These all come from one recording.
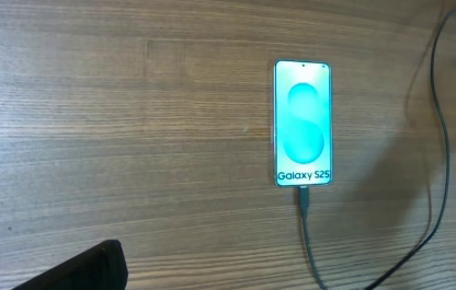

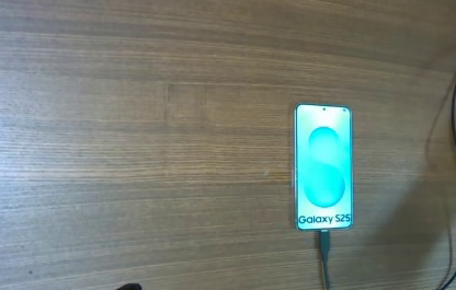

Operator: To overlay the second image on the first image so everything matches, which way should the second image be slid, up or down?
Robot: Up
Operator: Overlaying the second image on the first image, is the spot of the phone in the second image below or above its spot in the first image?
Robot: Below
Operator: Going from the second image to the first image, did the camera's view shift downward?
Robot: Yes
